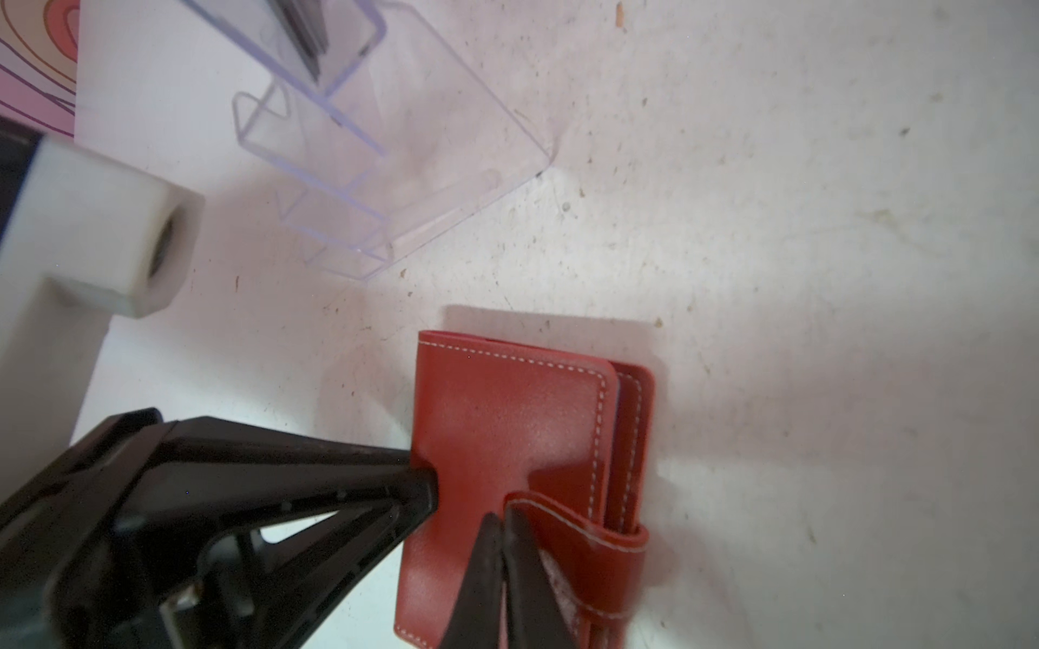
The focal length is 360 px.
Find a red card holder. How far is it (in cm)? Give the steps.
Position in the image: (532, 420)
Edge pixels: (439, 490), (639, 507)
Apparent size = sqrt((639 - 439)^2 + (507 - 490)^2) = 201 px
Physical size: about 6.3 cm
Depth = focal length * physical size / apparent size = 360 * 6.3 / 201 = 11.3 cm
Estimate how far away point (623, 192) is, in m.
0.11
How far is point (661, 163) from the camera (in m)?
0.10
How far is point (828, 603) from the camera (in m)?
0.08
